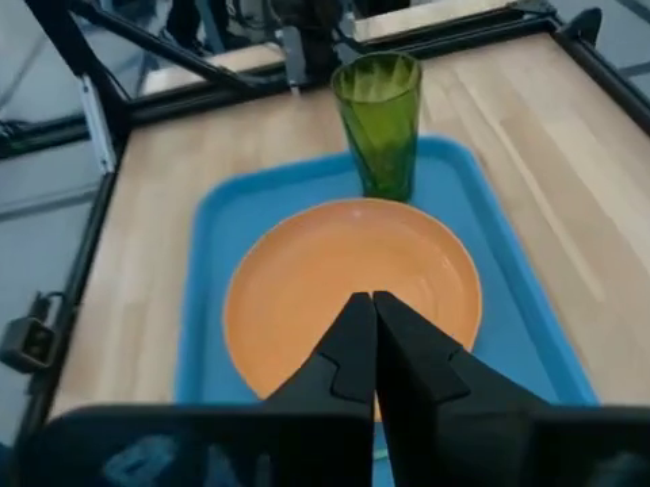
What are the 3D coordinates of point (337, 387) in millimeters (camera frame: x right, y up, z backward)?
(2, -20, -62)

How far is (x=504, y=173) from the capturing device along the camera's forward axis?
0.54m

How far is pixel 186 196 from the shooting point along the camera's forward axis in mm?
628

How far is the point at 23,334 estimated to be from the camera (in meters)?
0.45

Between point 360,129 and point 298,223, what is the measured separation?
5.05 inches

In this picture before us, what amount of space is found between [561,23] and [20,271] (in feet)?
6.97

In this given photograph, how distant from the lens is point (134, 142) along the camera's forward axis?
744 mm

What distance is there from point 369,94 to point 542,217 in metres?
0.23

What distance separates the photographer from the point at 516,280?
1.417 feet

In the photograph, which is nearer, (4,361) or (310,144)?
(4,361)

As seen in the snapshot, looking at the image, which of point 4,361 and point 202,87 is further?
point 202,87

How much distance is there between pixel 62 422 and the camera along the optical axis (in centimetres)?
3.4

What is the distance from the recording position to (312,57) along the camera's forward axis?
716mm

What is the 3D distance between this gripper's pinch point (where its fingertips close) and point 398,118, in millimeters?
367

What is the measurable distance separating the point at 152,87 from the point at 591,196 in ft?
2.43

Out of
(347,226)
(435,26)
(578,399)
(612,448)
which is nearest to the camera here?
(612,448)

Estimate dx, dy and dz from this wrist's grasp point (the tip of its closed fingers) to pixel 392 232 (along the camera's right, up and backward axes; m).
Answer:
(0.065, 0.032, -0.383)

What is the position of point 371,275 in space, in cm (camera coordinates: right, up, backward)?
(5.0, -3.4, -47.2)

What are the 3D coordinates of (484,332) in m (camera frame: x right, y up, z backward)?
(0.150, -0.084, -0.417)

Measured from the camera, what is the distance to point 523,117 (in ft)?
1.97

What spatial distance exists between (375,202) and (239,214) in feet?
0.62

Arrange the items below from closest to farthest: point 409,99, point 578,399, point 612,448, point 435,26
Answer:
point 612,448
point 578,399
point 409,99
point 435,26

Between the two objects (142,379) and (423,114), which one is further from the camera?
(423,114)

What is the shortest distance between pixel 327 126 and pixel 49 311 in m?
0.45

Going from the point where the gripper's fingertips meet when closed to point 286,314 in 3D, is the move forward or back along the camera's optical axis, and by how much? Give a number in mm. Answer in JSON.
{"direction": "forward", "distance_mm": 351}

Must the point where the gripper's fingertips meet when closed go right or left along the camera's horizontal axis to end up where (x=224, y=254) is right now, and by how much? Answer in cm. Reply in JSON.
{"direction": "left", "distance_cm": 13.4}

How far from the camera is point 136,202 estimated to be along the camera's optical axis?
0.64 metres
